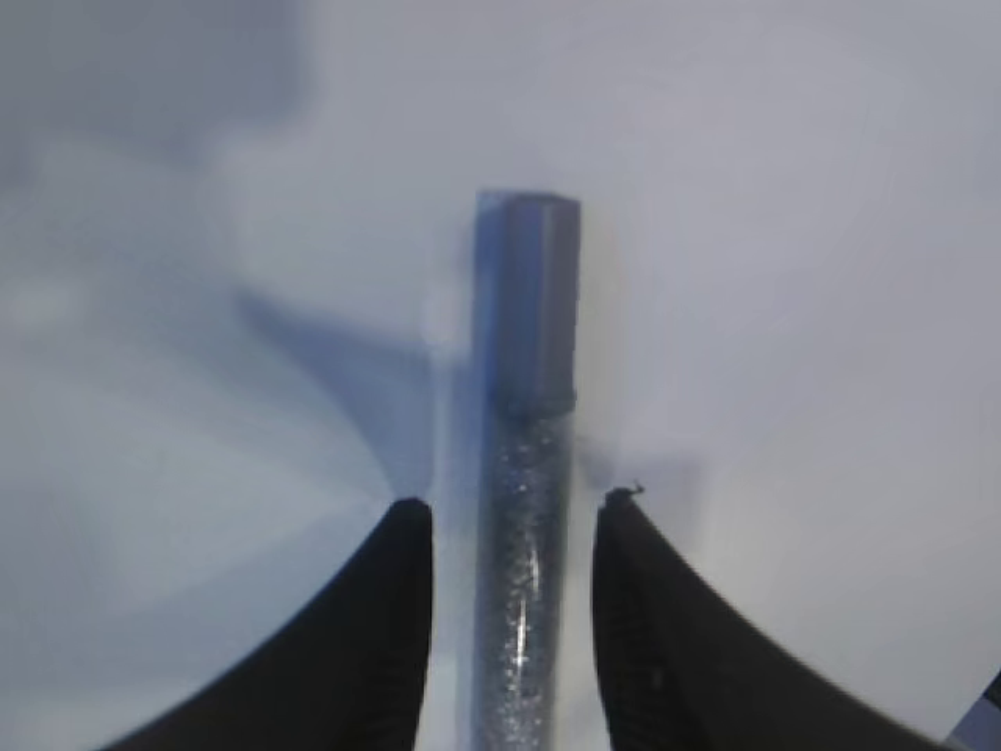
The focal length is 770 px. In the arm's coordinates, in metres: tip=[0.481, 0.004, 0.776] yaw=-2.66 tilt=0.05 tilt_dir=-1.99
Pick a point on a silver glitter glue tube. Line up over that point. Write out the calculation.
Silver glitter glue tube: at (529, 393)
Going straight down, the gripper lands at: (514, 533)
Error right in the picture ≈ 0.002 m
Error up in the picture ≈ 0.025 m
Picture right, in the arm's axes = (cos(yaw), sin(yaw)) = (cos(-2.66), sin(-2.66)) = (-0.886, -0.463)
Picture up, in the arm's axes = (-sin(yaw), cos(yaw)) = (0.463, -0.886)
Move = error right * picture right + error up * picture up = 0.002 * (-0.886, -0.463) + 0.025 * (0.463, -0.886) = (0.010, -0.023) m
Target = tip + move = (0.481, 0.004) + (0.010, -0.023) = (0.491, -0.019) m
Distance to move = sqrt(0.010^2 + (-0.023)^2) = 0.025 m
Lined up already (within 0.02 m)? 0.025 >= 0.02, so no
